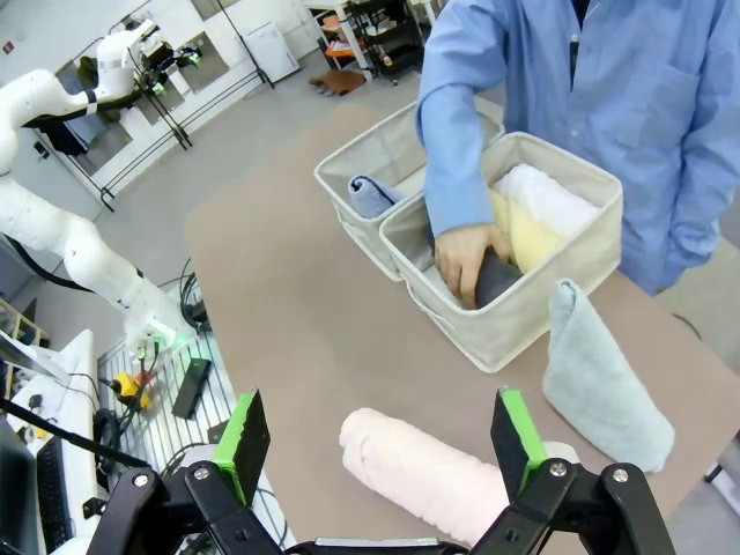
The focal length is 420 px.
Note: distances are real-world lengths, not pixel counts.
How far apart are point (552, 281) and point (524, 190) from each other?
18.8 cm

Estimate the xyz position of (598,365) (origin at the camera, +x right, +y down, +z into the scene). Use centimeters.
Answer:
(22.1, 7.7, 36.3)

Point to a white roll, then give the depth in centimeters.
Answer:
(544, 195), 57.2 centimeters

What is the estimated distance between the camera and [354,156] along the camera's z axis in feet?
2.450

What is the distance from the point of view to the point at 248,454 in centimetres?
11.7

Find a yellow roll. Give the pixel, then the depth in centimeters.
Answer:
[527,239], 54.3 centimeters

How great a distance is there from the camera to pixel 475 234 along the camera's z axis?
515mm

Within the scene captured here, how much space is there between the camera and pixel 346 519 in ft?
1.618

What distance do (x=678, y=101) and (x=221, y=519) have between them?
0.605 m

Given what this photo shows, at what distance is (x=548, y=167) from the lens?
22.92 inches

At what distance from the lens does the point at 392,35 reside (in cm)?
279.1

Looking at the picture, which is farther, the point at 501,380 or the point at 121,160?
the point at 121,160

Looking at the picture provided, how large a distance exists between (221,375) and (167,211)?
2683 millimetres

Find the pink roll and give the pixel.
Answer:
(423, 467)

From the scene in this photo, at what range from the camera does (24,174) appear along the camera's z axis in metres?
3.061

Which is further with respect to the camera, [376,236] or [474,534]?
[376,236]

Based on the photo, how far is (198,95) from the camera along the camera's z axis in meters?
3.778

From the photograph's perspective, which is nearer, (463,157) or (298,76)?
(463,157)

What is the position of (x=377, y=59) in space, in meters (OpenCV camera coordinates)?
(0.050, -1.757, 2.923)

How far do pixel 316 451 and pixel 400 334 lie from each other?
8.42 inches

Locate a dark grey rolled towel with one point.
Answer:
[502,280]
